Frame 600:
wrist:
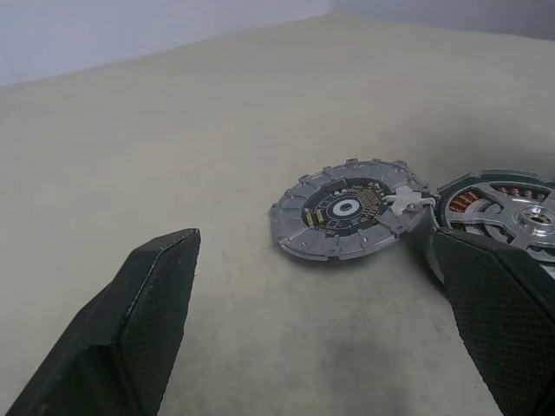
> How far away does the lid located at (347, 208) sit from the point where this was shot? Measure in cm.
~19.7 cm.
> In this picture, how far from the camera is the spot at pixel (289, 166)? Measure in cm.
~26.3 cm.
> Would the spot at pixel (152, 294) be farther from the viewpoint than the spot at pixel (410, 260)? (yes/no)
No.
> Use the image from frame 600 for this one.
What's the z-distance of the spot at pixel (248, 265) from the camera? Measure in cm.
~18.8 cm.
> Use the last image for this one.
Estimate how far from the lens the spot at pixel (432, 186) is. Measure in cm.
~22.0 cm.
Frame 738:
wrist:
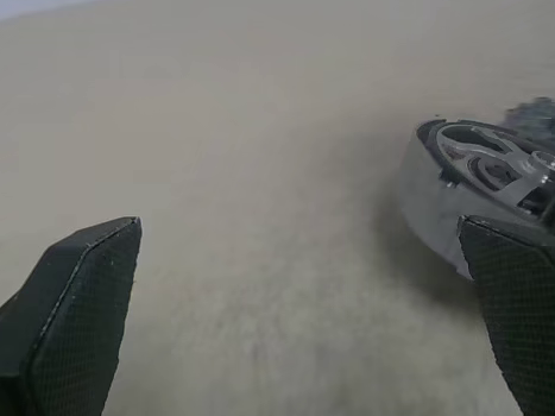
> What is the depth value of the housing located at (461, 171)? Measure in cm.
~15.4 cm.
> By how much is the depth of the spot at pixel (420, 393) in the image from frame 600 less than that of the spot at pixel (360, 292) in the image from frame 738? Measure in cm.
4.9 cm.
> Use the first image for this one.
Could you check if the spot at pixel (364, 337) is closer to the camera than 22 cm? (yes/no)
Yes.
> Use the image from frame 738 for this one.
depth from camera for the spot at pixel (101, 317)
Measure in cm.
~7.7 cm.
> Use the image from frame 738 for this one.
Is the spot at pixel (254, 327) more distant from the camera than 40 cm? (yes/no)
No.
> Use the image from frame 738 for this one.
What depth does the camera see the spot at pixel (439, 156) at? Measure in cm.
~15.8 cm.
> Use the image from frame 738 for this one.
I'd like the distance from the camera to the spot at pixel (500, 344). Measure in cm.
~8.9 cm.
